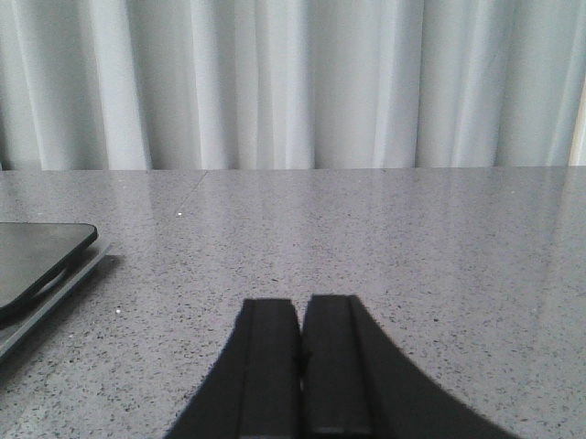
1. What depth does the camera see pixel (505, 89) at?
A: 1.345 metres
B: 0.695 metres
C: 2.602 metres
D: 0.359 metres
B
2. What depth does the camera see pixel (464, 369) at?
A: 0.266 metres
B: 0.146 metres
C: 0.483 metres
A
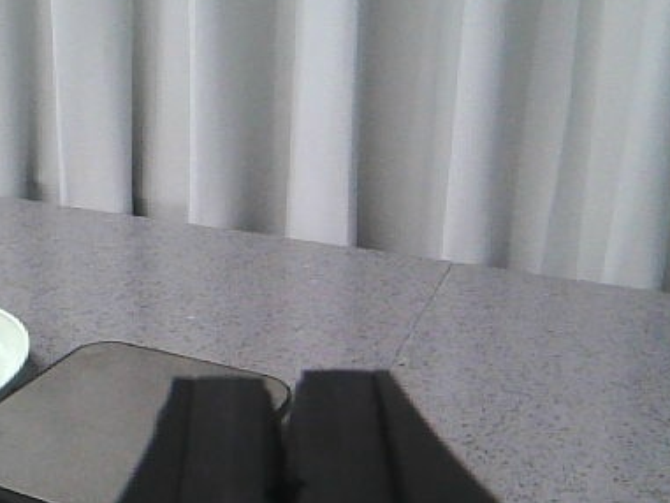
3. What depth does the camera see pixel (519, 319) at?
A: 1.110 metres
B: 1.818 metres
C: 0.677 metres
C
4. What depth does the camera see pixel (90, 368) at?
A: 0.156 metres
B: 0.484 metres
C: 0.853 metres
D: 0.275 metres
B
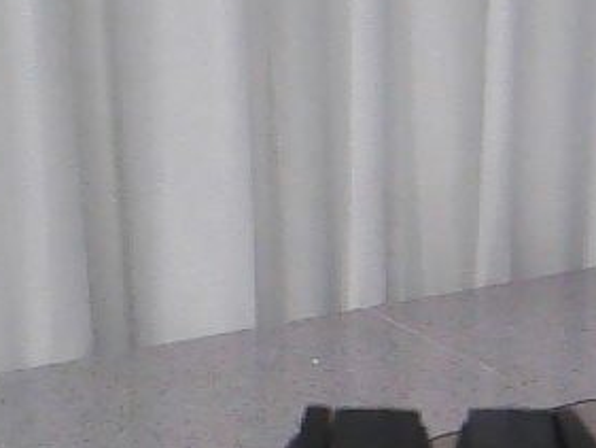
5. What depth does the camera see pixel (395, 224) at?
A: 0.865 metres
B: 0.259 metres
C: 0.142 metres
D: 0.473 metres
A
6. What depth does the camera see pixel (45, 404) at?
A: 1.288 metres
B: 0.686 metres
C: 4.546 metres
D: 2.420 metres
B
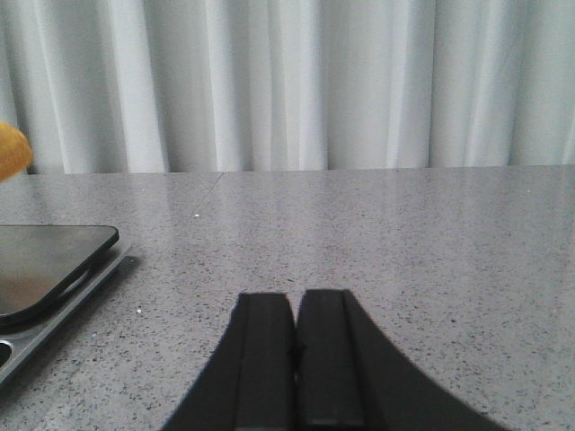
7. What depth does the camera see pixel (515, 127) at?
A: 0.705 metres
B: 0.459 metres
A
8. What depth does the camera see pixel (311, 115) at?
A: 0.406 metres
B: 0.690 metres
B
